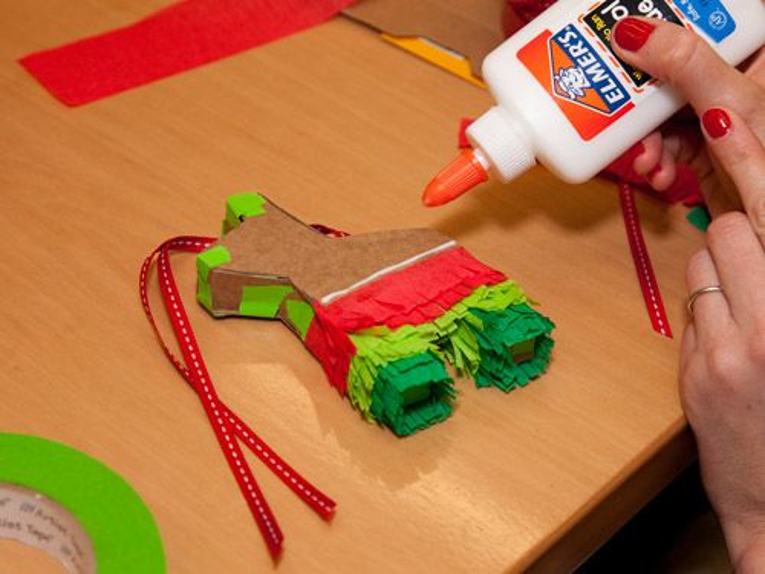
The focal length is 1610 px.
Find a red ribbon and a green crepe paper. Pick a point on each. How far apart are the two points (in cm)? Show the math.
Red ribbon: pixel (216, 407), depth ~ 53.0 cm
Green crepe paper: pixel (430, 340), depth ~ 53.5 cm
Difference across the image ~ 7.4 cm
Depth difference = 53.5 - 53.0 = 0.5 cm
Distance = sqrt(difference across the image**2 + depth difference**2) = sqrt(7.4**2 + 0.5**2) = 7.4 cm
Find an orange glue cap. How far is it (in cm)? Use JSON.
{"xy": [456, 179], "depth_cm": 57.5}
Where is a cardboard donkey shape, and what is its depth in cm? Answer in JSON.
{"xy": [378, 309], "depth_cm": 53.3}
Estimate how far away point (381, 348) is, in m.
0.522
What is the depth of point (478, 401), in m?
0.546
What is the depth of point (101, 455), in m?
0.517
